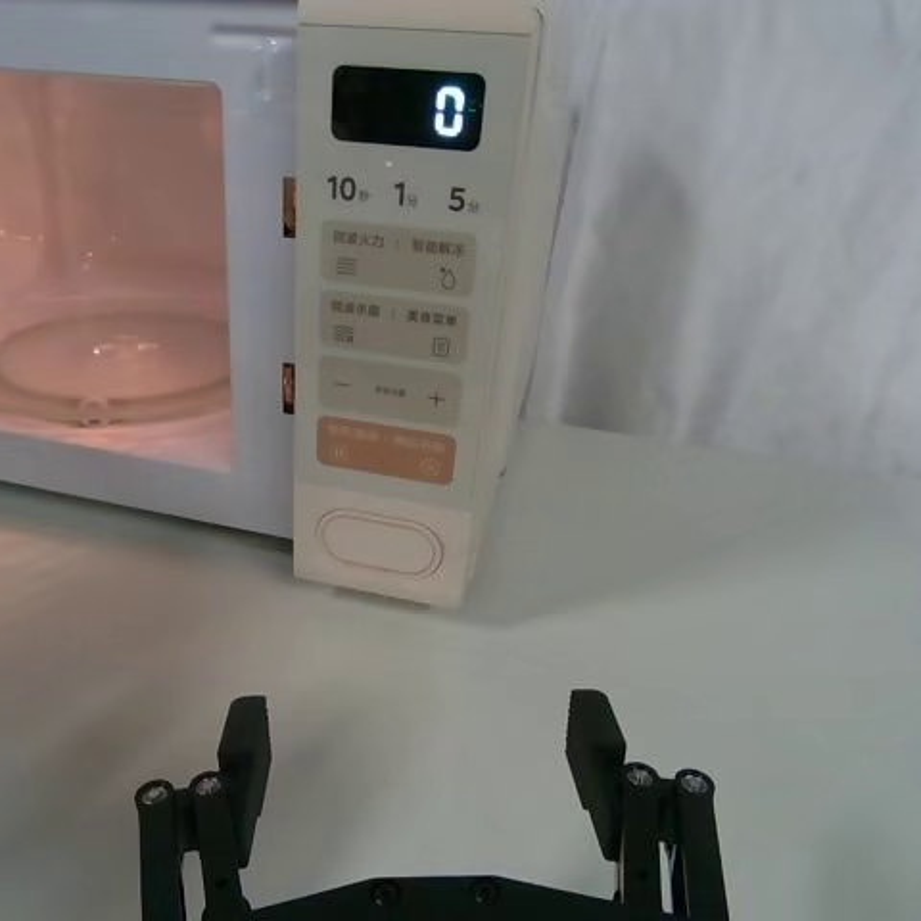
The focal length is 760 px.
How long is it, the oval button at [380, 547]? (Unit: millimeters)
around 57 millimetres

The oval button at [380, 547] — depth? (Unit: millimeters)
around 337 millimetres

